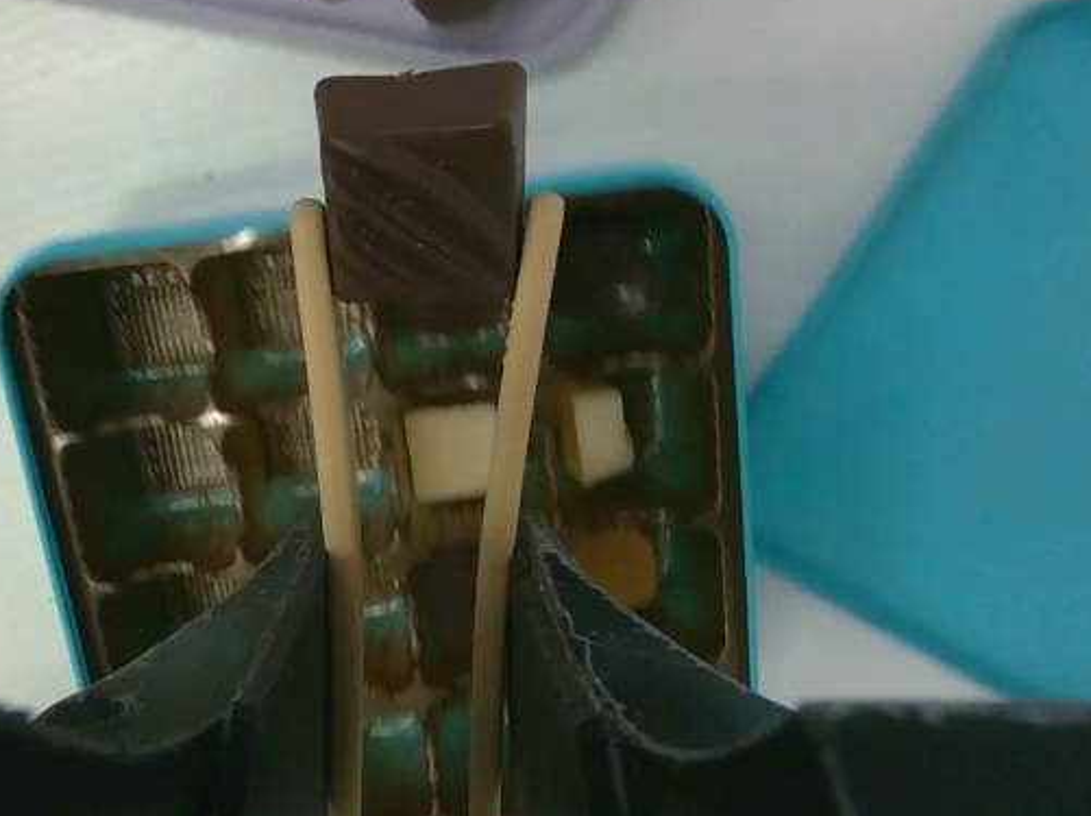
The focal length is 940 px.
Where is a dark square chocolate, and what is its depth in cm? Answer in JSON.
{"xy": [423, 192], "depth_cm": 11.1}
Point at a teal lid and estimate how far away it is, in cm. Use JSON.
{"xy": [1059, 355], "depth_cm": 28.4}
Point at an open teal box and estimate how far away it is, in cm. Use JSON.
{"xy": [25, 442], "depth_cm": 23.2}
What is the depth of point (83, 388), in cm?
24.2
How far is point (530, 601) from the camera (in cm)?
10.4
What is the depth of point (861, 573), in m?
0.30
